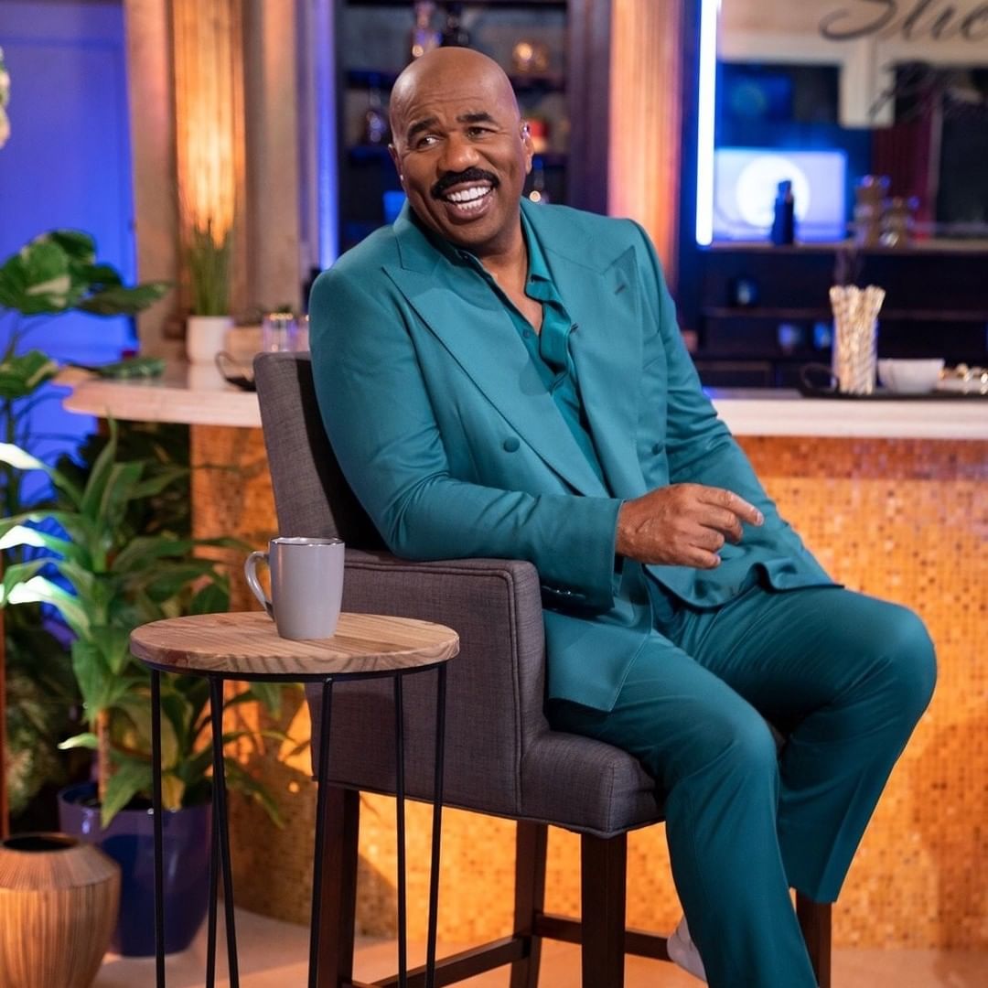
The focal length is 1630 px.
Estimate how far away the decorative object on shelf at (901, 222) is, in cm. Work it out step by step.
Edge pixels: (898, 196), (898, 247)
Actual size ≈ 23.0 cm
Apparent size = 247 - 196 = 51 px
Distance = focal length * actual size / apparent size = 1630 * 23.0 / 51 = 735.1 cm
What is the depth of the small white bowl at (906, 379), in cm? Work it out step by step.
Edge pixels: (877, 376), (941, 376)
Actual size ≈ 11.9 cm
Apparent size = 941 - 877 = 64 px
Distance = focal length * actual size / apparent size = 1630 * 11.9 / 64 = 303.1 cm
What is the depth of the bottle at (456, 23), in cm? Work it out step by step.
Edge pixels: (454, 0), (452, 46)
Actual size ≈ 21.9 cm
Apparent size = sqrt((454 - 452)^2 + (46 - 0)^2) = 46 px
Distance = focal length * actual size / apparent size = 1630 * 21.9 / 46 = 776.0 cm
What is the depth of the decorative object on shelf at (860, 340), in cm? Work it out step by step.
Edge pixels: (855, 285), (851, 394)
Actual size ≈ 20.3 cm
Apparent size = sqrt((855 - 851)^2 + (394 - 285)^2) = 109 px
Distance = focal length * actual size / apparent size = 1630 * 20.3 / 109 = 303.6 cm
